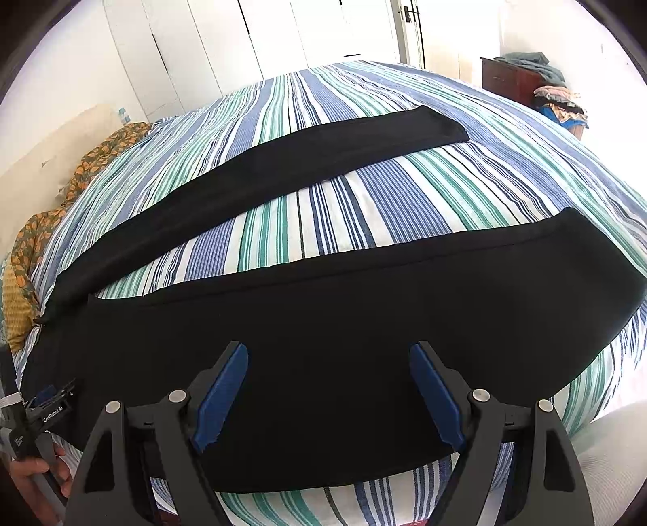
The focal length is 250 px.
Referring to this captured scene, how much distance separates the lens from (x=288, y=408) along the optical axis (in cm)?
13.5

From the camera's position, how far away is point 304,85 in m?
0.70

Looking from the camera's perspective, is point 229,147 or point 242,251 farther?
point 229,147

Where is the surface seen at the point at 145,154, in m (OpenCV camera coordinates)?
(-0.749, -0.511, 0.732)

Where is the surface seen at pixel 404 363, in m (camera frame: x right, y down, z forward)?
(0.047, 0.051, 0.138)

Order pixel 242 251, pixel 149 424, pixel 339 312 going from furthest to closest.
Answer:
pixel 242 251 → pixel 339 312 → pixel 149 424

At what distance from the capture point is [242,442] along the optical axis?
0.12 m

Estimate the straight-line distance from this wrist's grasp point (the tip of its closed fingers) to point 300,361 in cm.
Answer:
3.2

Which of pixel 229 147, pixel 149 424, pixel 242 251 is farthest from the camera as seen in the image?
pixel 229 147

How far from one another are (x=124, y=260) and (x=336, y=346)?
0.34 metres

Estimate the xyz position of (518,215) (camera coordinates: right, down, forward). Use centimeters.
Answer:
(18.7, -6.1, 18.4)

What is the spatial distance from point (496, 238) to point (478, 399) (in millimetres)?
159

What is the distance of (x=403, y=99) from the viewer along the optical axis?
41.5 centimetres

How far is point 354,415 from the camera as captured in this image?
0.12 meters

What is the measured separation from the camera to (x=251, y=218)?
0.26m

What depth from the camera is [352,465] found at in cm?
10.8

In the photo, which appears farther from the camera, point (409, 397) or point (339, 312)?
point (339, 312)

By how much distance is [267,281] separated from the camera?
19.5 centimetres

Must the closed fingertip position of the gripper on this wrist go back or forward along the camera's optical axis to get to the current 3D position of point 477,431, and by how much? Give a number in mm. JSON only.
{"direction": "back", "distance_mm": 74}

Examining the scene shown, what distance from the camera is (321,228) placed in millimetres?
223

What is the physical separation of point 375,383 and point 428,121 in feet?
1.31

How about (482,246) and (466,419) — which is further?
(482,246)

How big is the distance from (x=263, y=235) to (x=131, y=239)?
10.24 inches

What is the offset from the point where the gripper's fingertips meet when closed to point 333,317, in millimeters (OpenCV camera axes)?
(4, -10, 36)

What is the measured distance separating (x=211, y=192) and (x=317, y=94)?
480mm

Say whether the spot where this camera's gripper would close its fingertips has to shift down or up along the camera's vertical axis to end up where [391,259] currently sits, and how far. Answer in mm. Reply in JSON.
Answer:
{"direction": "up", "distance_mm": 51}

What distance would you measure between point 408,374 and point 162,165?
744mm
